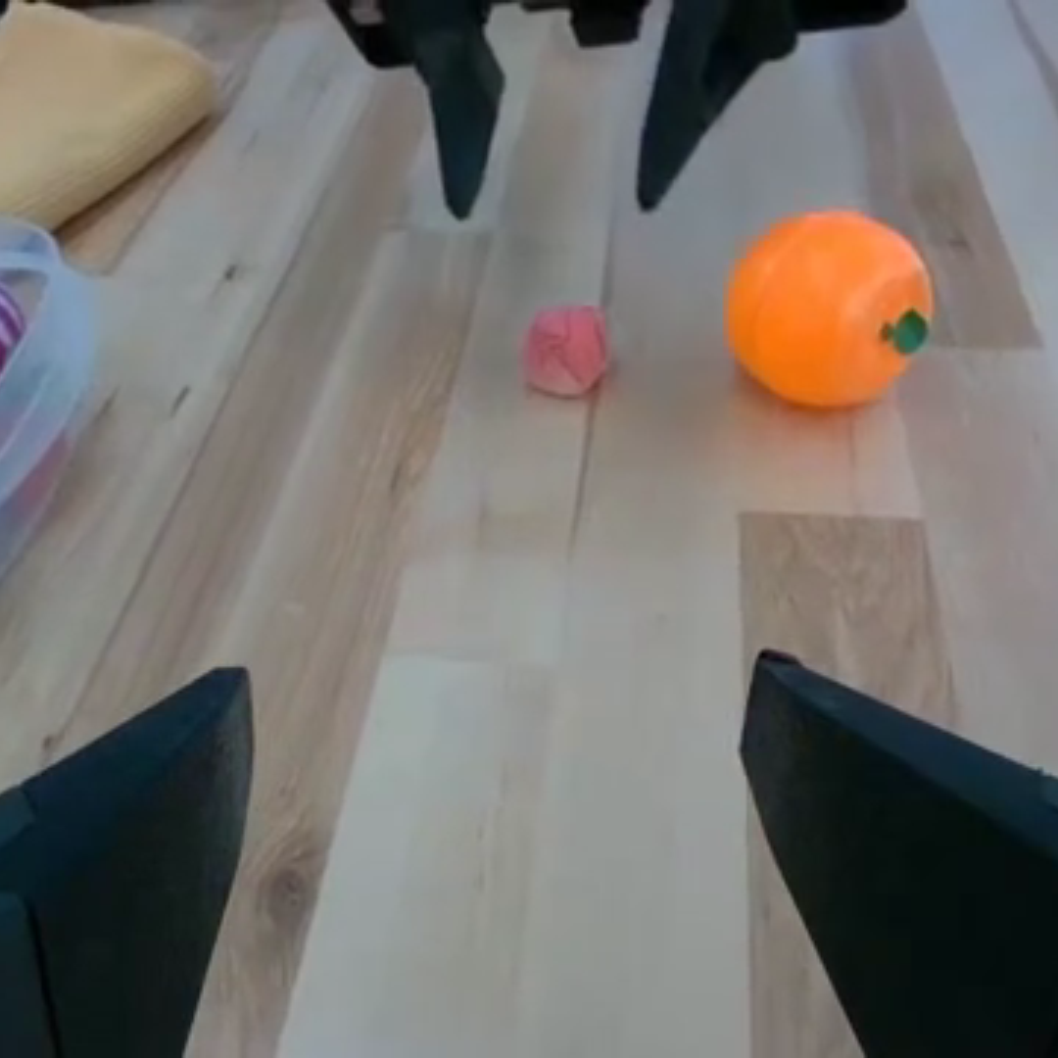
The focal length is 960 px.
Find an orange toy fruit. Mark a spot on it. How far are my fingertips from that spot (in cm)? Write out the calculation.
Where the fingertips would meet: pixel (491, 706), depth ≈ 11.0 cm
Orange toy fruit: pixel (827, 295), depth ≈ 25.8 cm
Ahead = object depth − fingertip depth = 25.8 − 11.0 = 14.8 cm
Right of the fingertips ≈ 10.6 cm
Down from the fingertips ≈ -8.6 cm
Distance = √(ahead² + right² + down²) = √(14.8² + 10.6² + (-8.6)²) = 20.1 cm
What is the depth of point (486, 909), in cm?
20.2
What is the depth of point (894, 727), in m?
0.085
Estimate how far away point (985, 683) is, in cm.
22.2
